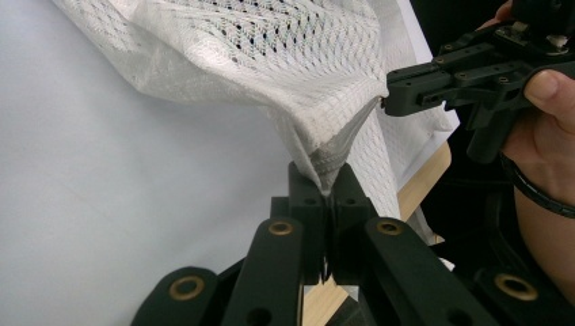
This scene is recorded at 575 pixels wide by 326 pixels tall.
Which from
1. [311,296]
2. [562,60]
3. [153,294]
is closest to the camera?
[153,294]

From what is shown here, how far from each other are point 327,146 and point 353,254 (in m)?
0.04

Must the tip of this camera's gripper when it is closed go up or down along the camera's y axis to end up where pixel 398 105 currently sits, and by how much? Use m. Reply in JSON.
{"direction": "up", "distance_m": 0.044}

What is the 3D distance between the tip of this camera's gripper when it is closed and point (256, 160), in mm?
101

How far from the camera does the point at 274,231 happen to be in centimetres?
7.1

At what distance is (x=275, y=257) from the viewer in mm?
61

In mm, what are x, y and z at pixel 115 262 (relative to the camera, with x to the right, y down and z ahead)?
(-85, 49, 144)

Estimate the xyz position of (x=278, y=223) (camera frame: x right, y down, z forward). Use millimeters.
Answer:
(-2, 15, 74)

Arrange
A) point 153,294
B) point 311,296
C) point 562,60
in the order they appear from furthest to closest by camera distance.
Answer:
point 311,296 → point 562,60 → point 153,294

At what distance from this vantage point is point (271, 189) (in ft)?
0.70

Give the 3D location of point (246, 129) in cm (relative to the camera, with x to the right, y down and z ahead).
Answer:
(-3.0, -2.4, 20.8)

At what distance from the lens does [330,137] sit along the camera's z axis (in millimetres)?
99

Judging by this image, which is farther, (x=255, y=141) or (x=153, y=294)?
(x=255, y=141)

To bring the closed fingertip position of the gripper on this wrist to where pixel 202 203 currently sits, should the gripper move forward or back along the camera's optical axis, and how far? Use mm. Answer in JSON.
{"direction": "forward", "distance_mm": 64}

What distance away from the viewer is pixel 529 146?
0.747 ft

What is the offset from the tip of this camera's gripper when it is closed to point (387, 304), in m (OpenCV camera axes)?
(0.012, 0.023, -0.050)

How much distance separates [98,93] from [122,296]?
10.4cm

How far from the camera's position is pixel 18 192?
0.13m

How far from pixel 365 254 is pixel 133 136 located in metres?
0.14

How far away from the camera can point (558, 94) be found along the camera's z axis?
0.545ft

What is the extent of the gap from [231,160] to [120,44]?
9.0 centimetres

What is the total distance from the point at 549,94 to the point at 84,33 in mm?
259

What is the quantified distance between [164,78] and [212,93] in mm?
30

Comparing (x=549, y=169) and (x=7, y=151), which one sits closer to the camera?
(x=7, y=151)

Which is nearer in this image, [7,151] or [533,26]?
[7,151]

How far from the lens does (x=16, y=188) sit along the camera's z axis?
127mm

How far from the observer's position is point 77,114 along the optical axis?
14.6 cm
